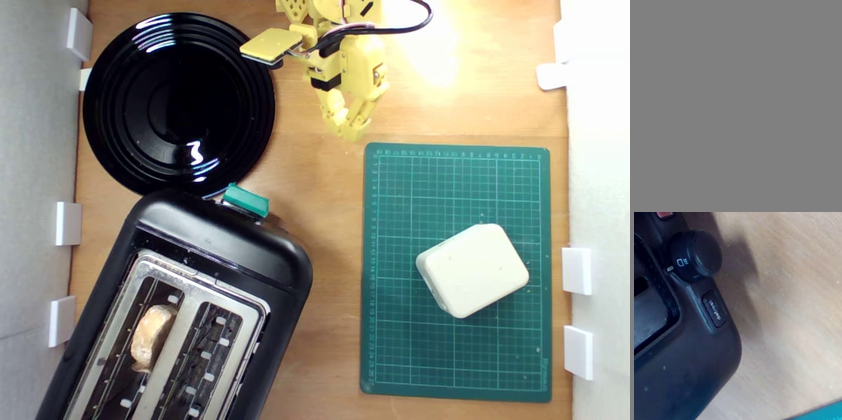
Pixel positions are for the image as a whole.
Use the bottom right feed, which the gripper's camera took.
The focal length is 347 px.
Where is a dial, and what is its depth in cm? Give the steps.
Pixel: (695, 256)
Endpoints: (688, 231), (703, 279)
Apparent span = sqrt((703 - 688)**2 + (279 - 231)**2) = 50 px
Physical span ~ 3.7 cm
Depth = focal length * physical span / apparent span = 347 * 3.7 / 50 = 25.7 cm
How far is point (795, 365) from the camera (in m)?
0.371
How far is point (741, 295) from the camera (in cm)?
35.3
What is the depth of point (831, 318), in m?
0.322
